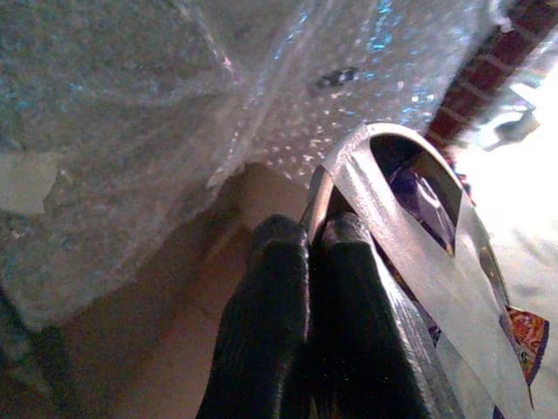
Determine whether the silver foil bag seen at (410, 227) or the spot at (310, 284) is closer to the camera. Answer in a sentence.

Looking at the silver foil bag seen at (410, 227) and the spot at (310, 284), the camera sits closer to the spot at (310, 284).

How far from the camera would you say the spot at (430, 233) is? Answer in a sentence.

From the viewpoint of this photo, the spot at (430, 233) is 139mm away.

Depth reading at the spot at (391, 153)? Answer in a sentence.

From where the picture was taken, the spot at (391, 153) is about 146mm away.

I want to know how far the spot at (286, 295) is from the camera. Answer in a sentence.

Seen from the camera, the spot at (286, 295) lies at a depth of 62mm.

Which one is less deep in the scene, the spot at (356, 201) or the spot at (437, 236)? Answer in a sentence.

Between the spot at (356, 201) and the spot at (437, 236), the lens is nearest to the spot at (356, 201).

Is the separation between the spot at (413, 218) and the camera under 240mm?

Yes

